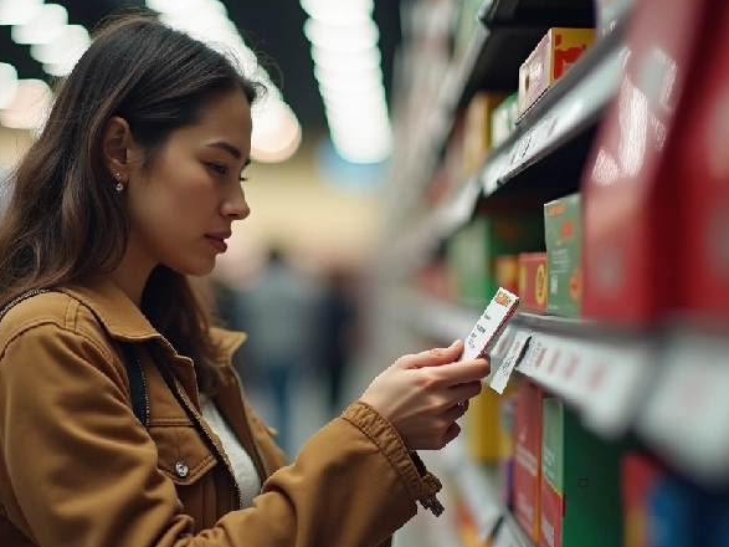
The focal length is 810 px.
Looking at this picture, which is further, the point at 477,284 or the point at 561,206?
the point at 477,284

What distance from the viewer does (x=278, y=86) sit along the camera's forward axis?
6.63 feet

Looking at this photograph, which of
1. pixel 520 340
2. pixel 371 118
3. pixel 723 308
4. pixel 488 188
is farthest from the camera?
pixel 371 118

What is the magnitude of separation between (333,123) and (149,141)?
1037 centimetres

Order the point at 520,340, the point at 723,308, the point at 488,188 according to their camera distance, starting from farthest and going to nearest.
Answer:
1. the point at 488,188
2. the point at 520,340
3. the point at 723,308

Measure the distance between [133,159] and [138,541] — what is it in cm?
64

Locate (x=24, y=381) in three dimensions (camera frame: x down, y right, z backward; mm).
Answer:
(143, -454, -1068)

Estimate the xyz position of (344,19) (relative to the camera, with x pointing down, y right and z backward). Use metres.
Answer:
(-1.95, -0.15, -6.23)

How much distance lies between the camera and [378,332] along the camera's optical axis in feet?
39.8

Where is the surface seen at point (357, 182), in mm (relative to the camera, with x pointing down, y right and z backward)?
(-1674, -139, -14893)

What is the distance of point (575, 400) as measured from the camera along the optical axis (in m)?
0.80

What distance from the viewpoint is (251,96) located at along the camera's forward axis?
161 cm

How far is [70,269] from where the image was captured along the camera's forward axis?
1.29 meters

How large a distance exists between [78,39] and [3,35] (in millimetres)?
5990

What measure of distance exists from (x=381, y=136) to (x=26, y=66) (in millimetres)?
5422

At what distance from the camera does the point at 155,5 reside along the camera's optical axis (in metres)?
5.87

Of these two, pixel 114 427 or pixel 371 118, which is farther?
pixel 371 118

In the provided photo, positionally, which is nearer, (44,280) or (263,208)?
(44,280)

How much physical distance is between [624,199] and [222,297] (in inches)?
70.0

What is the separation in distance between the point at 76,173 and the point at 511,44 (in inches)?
38.8

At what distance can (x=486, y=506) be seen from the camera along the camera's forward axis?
5.86 ft

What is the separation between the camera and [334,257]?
1482 centimetres

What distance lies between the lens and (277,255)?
6.79m
